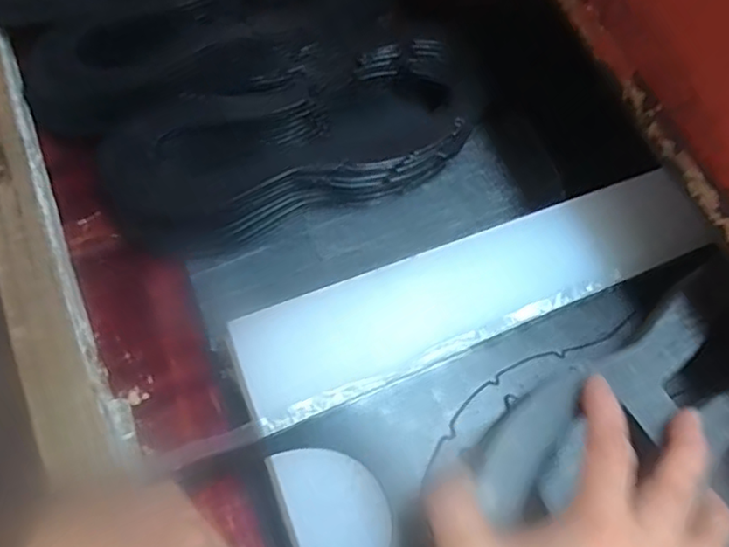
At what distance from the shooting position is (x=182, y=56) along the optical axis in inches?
15.09

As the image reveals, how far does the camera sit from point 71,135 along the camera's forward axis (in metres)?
0.402

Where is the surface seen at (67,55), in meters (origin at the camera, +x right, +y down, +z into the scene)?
(-0.184, -0.135, 0.395)

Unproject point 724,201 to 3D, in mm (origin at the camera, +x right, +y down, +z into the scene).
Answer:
(161, -32, 286)

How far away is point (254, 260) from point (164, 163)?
0.250ft

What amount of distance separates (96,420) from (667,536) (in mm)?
276

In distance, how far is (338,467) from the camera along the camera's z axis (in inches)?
11.86

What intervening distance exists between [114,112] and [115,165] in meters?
0.033

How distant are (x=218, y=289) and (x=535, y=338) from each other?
18.3 centimetres

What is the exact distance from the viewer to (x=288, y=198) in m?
0.375

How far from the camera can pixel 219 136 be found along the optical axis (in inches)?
14.74

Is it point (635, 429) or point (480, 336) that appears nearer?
point (635, 429)

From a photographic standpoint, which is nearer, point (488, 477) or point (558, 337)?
point (488, 477)

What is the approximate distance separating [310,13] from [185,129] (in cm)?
11.1

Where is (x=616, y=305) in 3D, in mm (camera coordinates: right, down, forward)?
(133, 17, 337)

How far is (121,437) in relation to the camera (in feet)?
1.132

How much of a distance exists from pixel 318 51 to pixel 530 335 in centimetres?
22.3

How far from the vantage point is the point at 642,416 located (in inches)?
11.26

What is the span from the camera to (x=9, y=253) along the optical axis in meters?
0.365

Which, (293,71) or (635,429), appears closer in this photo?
(635,429)

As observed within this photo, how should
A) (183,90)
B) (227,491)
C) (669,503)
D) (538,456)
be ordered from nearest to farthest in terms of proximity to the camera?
(669,503)
(538,456)
(227,491)
(183,90)

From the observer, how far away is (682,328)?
0.300m

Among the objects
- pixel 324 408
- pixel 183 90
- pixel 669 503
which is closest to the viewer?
pixel 669 503
